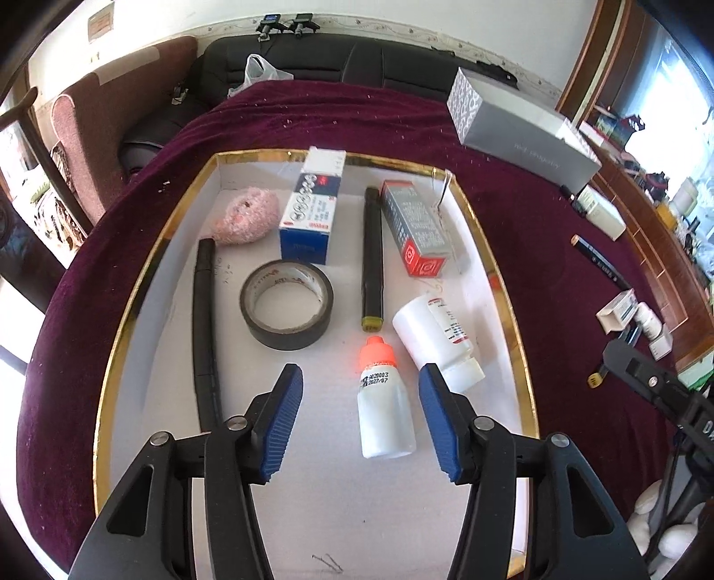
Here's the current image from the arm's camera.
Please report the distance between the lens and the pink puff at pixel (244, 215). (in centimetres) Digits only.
17.4
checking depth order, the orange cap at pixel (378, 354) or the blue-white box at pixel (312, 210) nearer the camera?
orange cap
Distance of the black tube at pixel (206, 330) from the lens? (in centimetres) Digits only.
14.4
